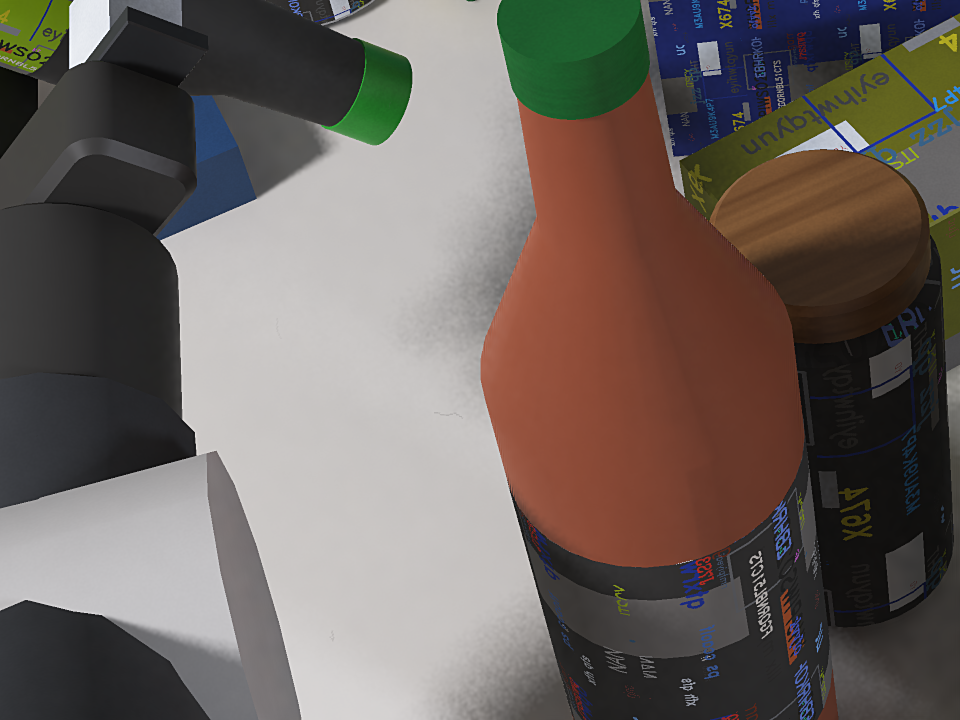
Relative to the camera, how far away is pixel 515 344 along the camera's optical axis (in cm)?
60.2

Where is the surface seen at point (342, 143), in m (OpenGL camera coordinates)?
(-0.050, 0.079, -0.945)

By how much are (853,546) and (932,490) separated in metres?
0.028

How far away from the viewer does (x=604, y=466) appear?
0.599 m

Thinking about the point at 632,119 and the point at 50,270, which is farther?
the point at 50,270

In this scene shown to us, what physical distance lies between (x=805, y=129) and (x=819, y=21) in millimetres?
66

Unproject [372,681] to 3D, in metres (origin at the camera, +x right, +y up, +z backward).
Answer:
(-0.033, -0.099, -0.799)

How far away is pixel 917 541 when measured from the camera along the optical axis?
2.466 feet

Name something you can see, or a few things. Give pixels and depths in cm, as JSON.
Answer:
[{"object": "jar", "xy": [859, 366], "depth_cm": 67.8}]

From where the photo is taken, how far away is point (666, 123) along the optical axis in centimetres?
92.4

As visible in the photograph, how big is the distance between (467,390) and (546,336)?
0.274 metres

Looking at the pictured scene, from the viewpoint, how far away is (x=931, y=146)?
795mm

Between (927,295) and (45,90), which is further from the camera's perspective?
(45,90)

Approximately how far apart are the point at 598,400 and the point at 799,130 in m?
0.243

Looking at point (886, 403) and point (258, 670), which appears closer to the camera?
point (258, 670)

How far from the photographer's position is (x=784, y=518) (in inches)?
25.15

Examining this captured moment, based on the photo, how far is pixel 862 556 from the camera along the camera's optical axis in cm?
74.6

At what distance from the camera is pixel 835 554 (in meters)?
0.745
